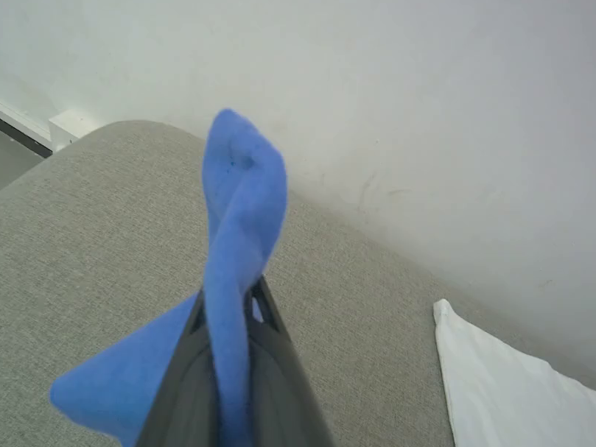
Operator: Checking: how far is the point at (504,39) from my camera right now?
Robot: ~14.2 inches.
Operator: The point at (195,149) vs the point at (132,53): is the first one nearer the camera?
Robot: Yep.
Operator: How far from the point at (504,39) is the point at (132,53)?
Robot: ~19.2 inches.
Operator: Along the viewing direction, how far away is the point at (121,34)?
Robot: ~20.3 inches.
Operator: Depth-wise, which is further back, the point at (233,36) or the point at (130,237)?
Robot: The point at (233,36).
